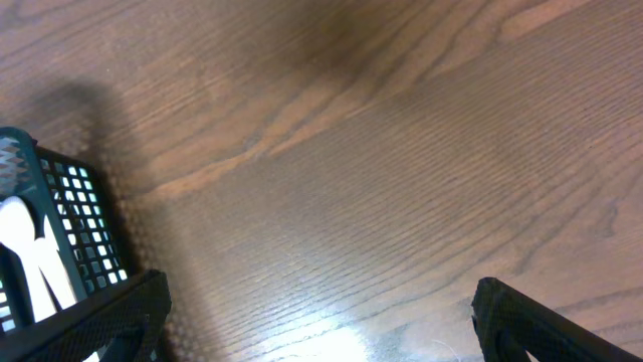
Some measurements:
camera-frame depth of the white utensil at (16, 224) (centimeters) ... 30.0
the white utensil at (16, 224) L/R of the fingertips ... left
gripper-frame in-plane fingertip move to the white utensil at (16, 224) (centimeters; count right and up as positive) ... -28.2, -9.2
